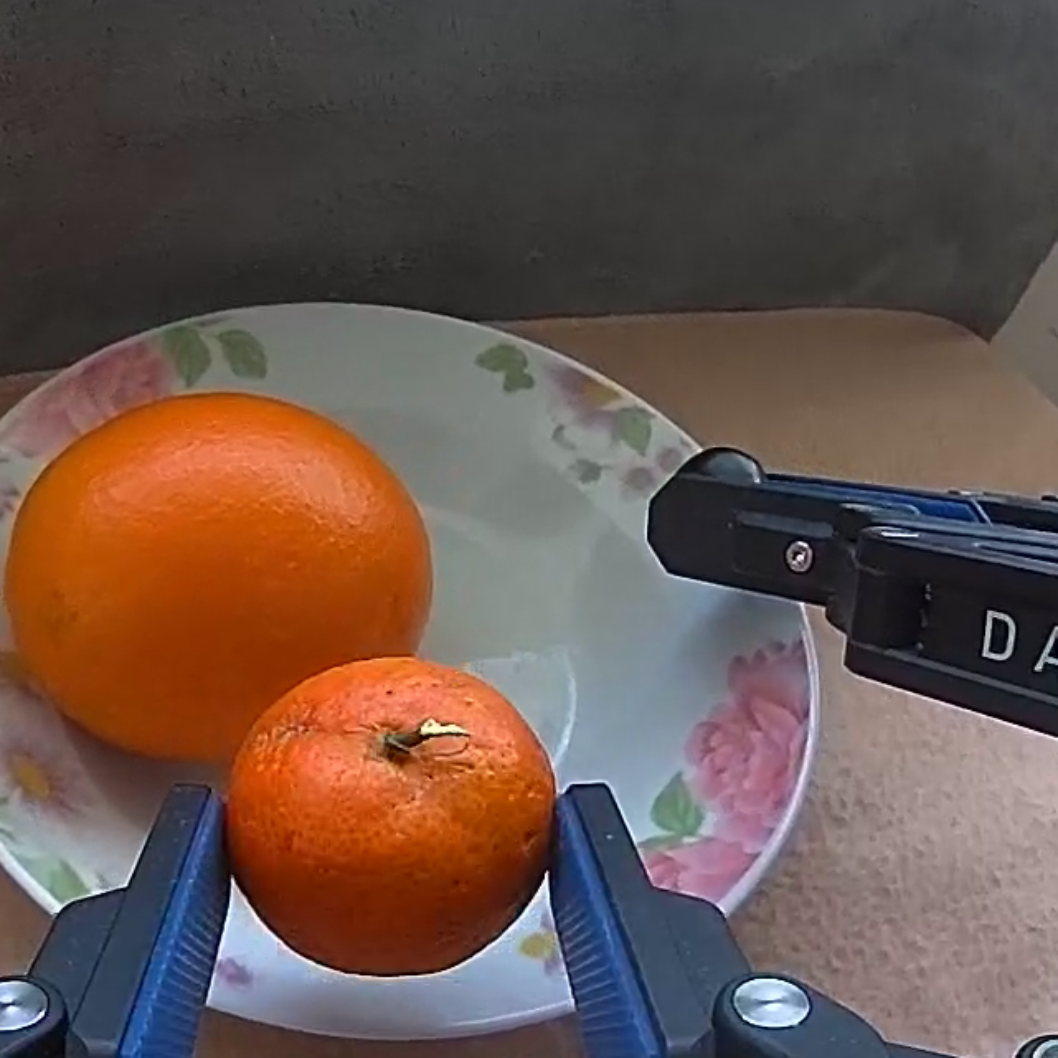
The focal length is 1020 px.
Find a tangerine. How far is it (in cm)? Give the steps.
Pixel: (395, 791)
Endpoints: (226, 816), (552, 816)
Span in the image = 552 - 226 = 326 px
Actual span ≈ 3.6 cm
Distance = focal length * actual span / span in the image = 1020 * 3.6 / 326 = 11.3 cm
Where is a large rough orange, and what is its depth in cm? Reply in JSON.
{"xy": [203, 552], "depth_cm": 15.5}
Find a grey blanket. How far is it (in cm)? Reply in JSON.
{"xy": [10, 0], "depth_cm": 16.0}
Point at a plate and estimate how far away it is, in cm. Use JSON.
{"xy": [661, 687], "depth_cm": 20.6}
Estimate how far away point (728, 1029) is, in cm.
7.2
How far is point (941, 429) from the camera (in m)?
0.320
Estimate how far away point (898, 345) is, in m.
0.347
